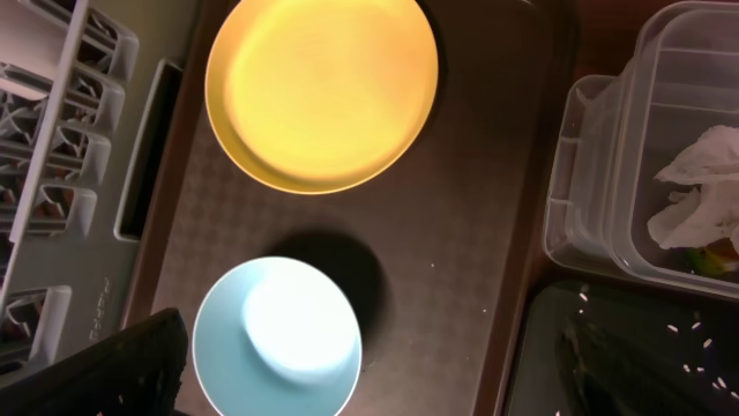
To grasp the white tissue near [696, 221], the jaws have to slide right.
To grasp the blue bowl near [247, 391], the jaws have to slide left.
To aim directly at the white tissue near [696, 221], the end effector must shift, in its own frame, down.
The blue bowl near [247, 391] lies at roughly 10.4in from the camera.
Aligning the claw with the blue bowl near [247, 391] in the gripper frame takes 3.3in to the left and 6.2in down.
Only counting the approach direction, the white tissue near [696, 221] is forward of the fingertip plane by 5.1in.
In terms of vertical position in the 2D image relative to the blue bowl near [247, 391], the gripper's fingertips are further up.
